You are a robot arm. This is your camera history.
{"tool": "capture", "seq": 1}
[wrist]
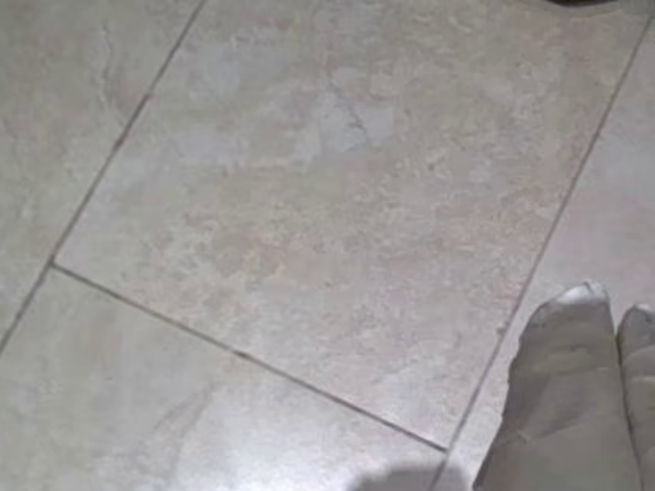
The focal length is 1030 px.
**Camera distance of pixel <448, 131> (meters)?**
0.879 m.

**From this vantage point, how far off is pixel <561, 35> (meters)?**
0.903 m.

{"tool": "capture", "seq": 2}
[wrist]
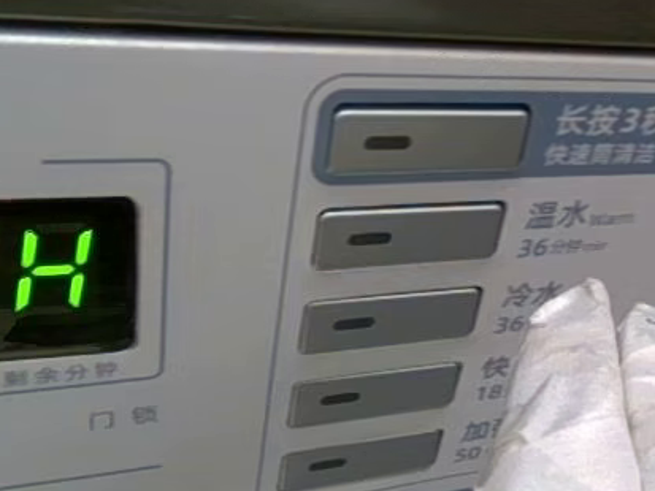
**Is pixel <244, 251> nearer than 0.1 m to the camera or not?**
No.

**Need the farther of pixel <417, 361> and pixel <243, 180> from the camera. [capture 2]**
Pixel <417, 361>.

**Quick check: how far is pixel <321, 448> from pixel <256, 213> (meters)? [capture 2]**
0.049 m.

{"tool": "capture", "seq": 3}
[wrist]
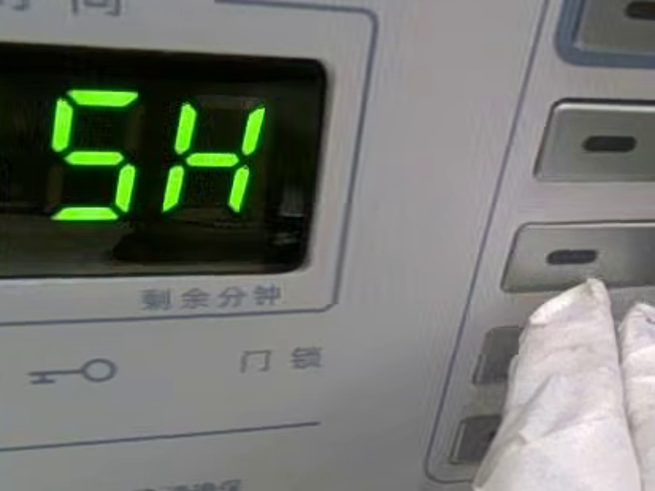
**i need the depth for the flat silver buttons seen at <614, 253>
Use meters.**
0.117 m.

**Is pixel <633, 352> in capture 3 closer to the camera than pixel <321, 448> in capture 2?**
Yes.

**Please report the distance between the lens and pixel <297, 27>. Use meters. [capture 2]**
0.122 m.

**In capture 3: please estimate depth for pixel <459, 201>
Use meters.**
0.107 m.

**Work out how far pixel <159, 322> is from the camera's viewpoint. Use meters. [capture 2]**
0.141 m.

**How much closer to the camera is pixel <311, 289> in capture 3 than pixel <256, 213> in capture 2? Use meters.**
0.024 m.

